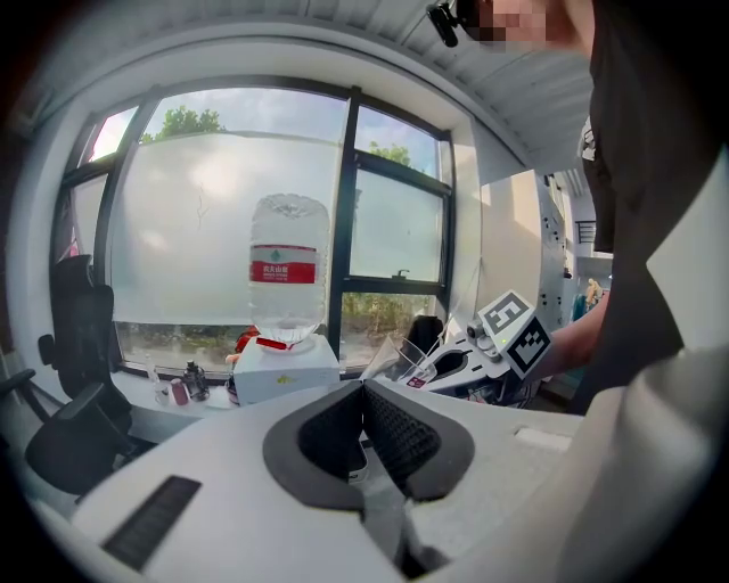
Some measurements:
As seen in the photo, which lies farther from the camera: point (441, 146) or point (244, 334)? Point (441, 146)
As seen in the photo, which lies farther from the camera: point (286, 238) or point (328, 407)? Point (286, 238)
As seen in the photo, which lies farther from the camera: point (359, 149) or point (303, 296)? Point (359, 149)
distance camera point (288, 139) 34.4 inches
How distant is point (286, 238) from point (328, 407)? 17.6 inches
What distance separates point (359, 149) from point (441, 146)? 39.1 inches
